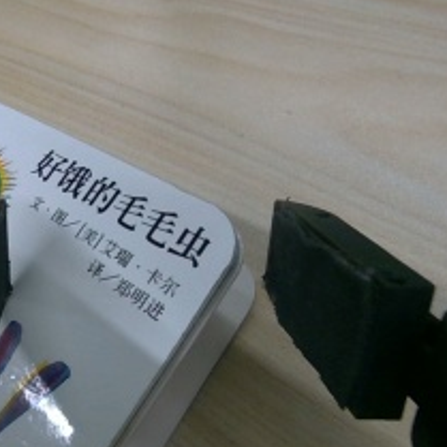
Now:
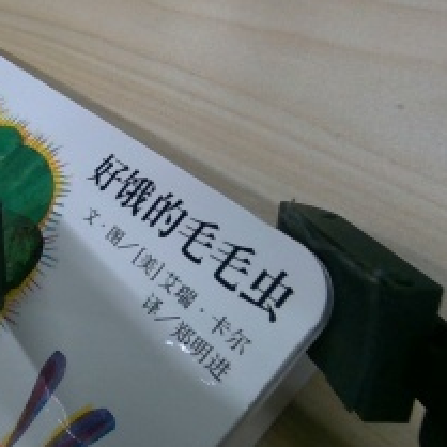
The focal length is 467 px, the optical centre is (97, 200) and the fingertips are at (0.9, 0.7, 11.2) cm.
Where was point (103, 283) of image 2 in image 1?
[45, 257]
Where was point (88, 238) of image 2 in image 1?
[35, 222]
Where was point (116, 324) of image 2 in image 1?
[65, 289]
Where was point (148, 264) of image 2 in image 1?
[90, 236]
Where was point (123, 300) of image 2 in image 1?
[69, 269]
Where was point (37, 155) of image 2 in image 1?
out of view
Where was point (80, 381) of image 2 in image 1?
[35, 342]
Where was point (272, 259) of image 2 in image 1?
[192, 219]
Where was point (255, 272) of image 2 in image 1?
[179, 231]
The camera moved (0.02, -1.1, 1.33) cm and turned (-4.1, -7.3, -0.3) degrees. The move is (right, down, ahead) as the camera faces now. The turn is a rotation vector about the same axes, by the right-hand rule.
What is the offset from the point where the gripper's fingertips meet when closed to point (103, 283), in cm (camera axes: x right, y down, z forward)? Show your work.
Match in image 1: (45, 257)
Lens distortion: small
Without the rotation = (45, 257) rotated by (4.1, 7.3, 0.3) degrees = (105, 223)
Shift in y = 223 − 283 = -60 px
Pixels from centre = 223 − 200 = 23 px
Depth = (focal length × move down − pixels from centre × move ahead) ÷ shift = (467 × (-1.1) − 23 × 1.33) ÷ (-60) = (-513.7 − 30.59) ÷ (-60) = -544.29 ÷ (-60) = 9.1 cm
Right of the camera = (x − centre x) × depth ÷ focal length = (103 − 97) × 9.1 ÷ 467 = 0.1 cm
Down from the camera = (y − centre y) × depth ÷ focal length = (283 − 200) × 9.1 ÷ 467 = 1.6 cm
Offset = (right, down, depth) − fingertips = (0.1, 1.6, 9.1) − (0.9, 0.7, 11.2) = (-0.8, 0.9, -2.1) cm
Would the fingertips close on that exact spot? yes
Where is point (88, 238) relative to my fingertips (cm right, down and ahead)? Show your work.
Match in image 1: (35, 222)
Lens distortion: small
Without the rotation = (35, 222) rotated by (4.1, 7.3, 0.3) degrees = (95, 188)
Shift in y = 188 − 238 = -50 px
Pixels from centre = 188 − 200 = -12 px
Depth = (focal length × move down − pixels from centre × move ahead) ÷ shift = (467 × (-1.1) − (-12) × 1.33) ÷ (-50) = (-513.7 − (-15.96)) ÷ (-50) = -497.74 ÷ (-50) = 10.0 cm
Right of the camera = (x − centre x) × depth ÷ focal length = (88 − 97) × 10.0 ÷ 467 = -0.2 cm
Down from the camera = (y − centre y) × depth ÷ focal length = (238 − 200) × 10.0 ÷ 467 = 0.8 cm
Offset = (right, down, depth) − fingertips = (-0.2, 0.8, 10.0) − (0.9, 0.7, 11.2) = (-1.1, 0.1, -1.2) cm
Would the fingertips close on that exact spot? yes
